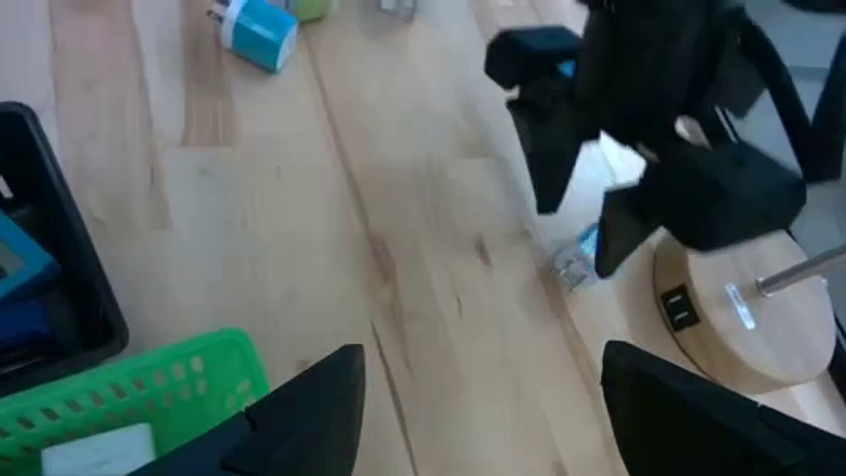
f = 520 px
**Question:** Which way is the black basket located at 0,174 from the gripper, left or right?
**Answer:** left

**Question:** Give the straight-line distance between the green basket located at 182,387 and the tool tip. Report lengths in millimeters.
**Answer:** 161 mm

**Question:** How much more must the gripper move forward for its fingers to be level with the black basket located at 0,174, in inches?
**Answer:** 4.9 in

